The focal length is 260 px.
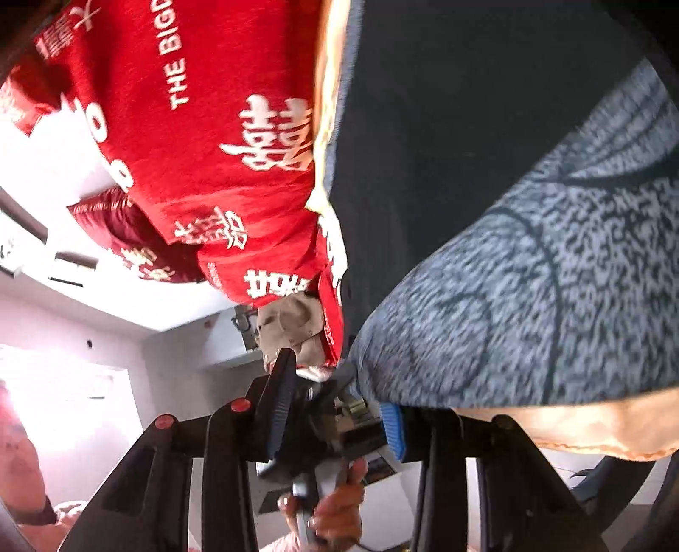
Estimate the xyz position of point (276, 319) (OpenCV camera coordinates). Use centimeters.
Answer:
(-27.8, 13.9, 132.9)

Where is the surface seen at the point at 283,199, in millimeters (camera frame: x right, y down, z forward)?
(-109, -216, 578)

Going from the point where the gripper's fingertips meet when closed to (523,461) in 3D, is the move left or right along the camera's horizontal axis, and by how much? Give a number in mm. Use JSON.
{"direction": "right", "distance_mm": 60}

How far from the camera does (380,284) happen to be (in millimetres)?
278

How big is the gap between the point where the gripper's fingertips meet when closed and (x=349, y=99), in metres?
0.257

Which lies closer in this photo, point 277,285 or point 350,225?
point 350,225

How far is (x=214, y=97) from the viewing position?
308mm

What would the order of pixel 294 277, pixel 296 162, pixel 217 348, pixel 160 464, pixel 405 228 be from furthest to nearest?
pixel 217 348 → pixel 294 277 → pixel 296 162 → pixel 405 228 → pixel 160 464

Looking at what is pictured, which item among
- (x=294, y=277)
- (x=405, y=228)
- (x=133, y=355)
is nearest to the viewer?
(x=405, y=228)

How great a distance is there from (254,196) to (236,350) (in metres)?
2.469

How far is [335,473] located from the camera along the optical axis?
200 mm

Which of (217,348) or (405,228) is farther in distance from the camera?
(217,348)

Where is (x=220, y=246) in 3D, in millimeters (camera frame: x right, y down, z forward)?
(-391, -163, 865)

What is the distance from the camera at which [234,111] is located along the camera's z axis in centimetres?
33.9

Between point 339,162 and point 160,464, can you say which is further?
point 339,162

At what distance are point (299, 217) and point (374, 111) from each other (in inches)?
19.42

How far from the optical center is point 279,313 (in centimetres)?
132.1

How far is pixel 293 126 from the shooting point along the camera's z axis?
37.5cm

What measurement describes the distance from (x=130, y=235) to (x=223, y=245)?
0.346 m

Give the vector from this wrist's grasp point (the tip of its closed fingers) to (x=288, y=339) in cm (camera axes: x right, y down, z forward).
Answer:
(-21.5, 20.2, 119.3)

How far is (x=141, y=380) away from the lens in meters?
1.770

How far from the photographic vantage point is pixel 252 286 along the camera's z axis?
1.184 metres

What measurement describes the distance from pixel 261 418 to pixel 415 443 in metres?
0.051

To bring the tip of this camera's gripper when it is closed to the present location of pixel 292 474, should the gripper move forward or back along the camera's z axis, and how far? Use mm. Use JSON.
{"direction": "forward", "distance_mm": 76}

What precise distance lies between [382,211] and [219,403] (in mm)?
3274

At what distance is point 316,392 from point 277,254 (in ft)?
2.422

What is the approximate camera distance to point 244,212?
24.93 inches
